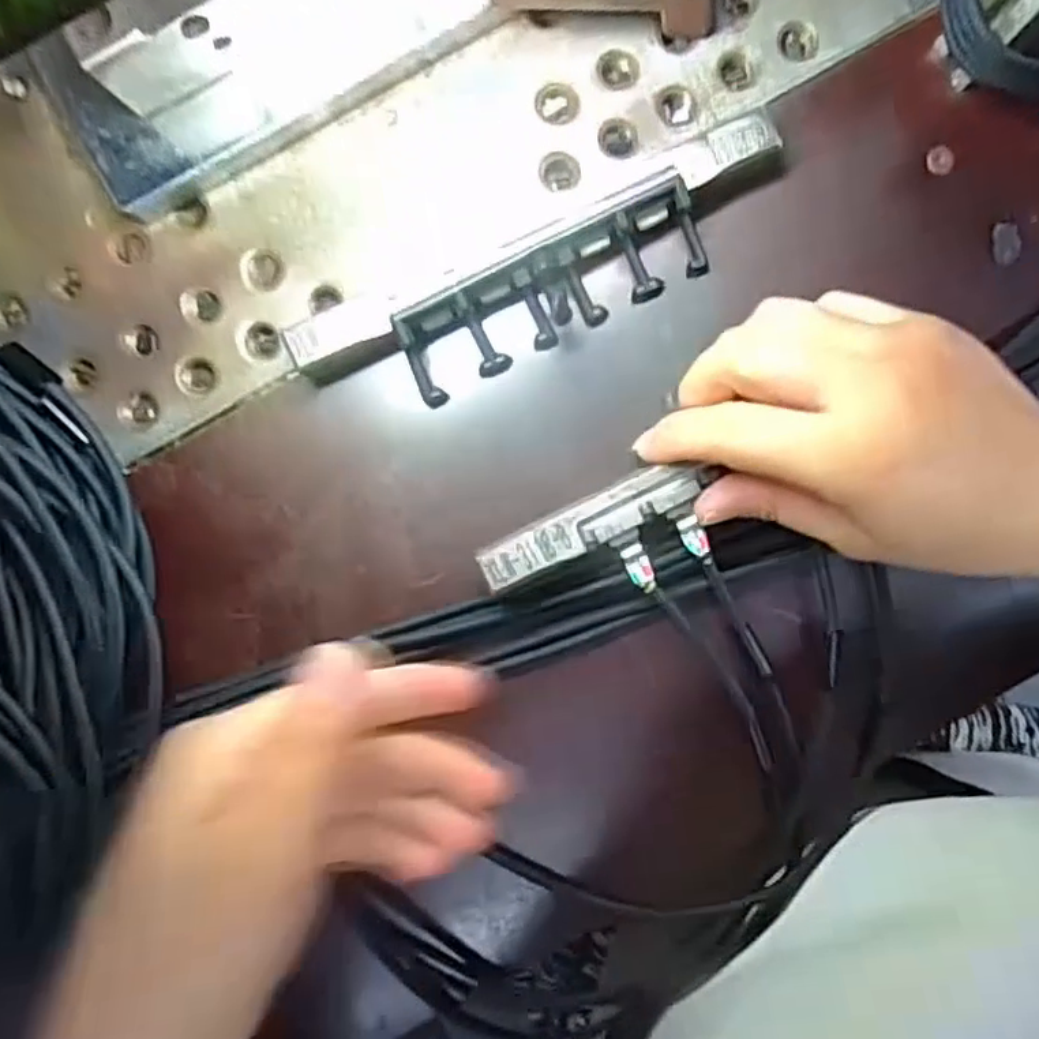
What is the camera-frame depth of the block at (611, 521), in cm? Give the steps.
Opposite edges: (480, 568), (717, 471)
Real size across the line of sight ≈ 8.7 cm
Apparent size = √((717 - 480)² + (568 - 471)²) = 256 px
Focal length ≈ 800 px
Depth = focal length × real size / apparent size = 800 × 8.7 / 256 = 27.2 cm
